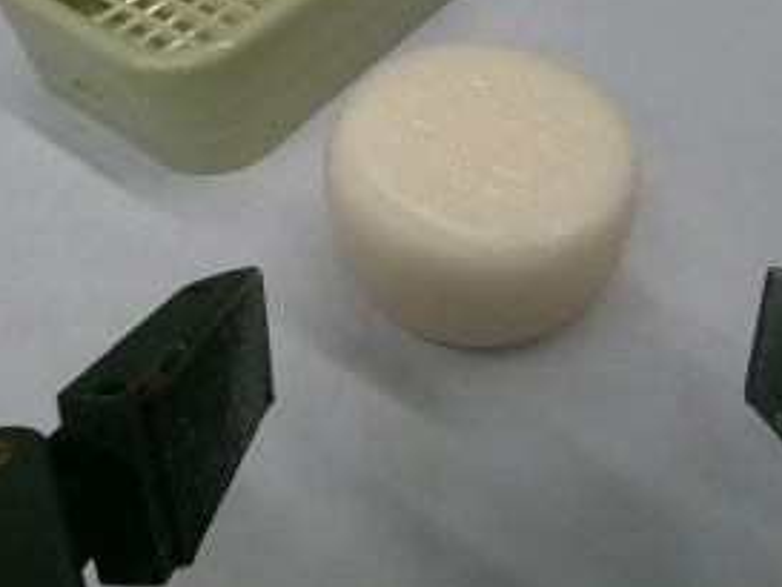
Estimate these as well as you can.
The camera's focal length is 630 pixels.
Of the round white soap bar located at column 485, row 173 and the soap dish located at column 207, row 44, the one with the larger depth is the soap dish.
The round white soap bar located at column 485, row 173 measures 59 millimeters across.
